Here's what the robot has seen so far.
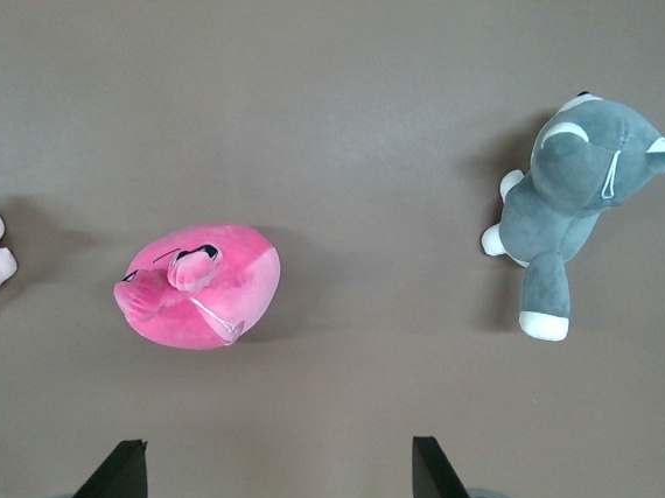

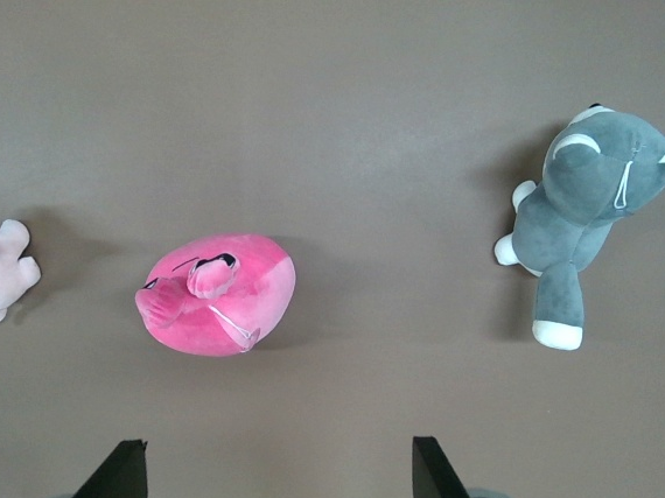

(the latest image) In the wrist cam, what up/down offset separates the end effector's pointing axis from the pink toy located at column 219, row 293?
Up by 14 millimeters.
